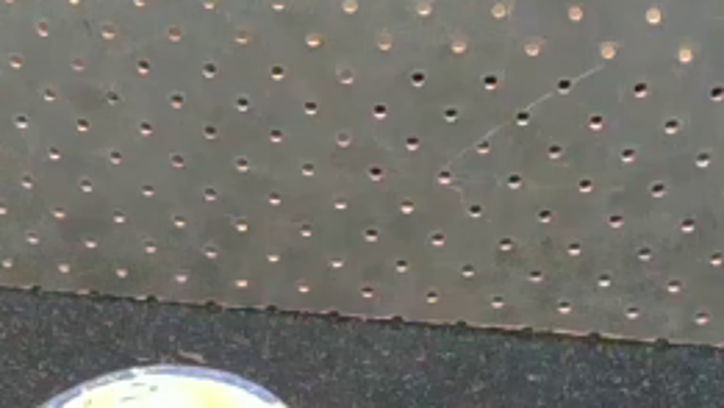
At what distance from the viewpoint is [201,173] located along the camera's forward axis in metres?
0.358

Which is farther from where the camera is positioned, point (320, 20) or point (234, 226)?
point (234, 226)

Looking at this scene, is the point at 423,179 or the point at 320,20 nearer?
the point at 320,20

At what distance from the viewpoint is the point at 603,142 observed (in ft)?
1.132

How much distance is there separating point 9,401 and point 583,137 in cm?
23.2

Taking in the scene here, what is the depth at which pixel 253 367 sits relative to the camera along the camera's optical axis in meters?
0.350

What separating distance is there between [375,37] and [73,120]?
123 mm

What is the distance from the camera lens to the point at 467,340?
374mm

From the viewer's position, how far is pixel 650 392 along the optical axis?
0.355 meters

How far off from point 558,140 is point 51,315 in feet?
0.702

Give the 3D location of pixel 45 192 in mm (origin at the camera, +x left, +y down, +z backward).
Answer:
(132, -5, -364)

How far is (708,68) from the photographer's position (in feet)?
1.090

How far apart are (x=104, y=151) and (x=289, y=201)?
0.077 metres

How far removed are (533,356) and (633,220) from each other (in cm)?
6.4

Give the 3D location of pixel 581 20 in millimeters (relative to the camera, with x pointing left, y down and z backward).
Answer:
(-73, -63, -327)

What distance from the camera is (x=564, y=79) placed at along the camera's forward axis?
1.102 ft

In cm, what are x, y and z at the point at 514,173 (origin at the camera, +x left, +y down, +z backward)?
(-5.5, -1.1, -35.2)

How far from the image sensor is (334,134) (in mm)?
349

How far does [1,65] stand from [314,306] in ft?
0.527

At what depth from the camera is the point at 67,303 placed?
377 millimetres
